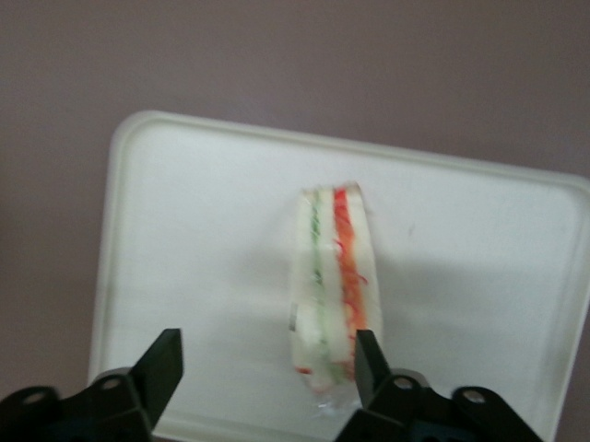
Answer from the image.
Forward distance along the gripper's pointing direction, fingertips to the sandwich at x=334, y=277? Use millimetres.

79 millimetres

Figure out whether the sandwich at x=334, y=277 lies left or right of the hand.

Right

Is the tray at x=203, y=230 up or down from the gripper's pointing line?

Up

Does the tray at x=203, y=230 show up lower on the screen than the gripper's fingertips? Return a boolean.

False

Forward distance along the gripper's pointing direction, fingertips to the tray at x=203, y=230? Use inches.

5.1 inches

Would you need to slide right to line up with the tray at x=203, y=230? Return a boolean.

False

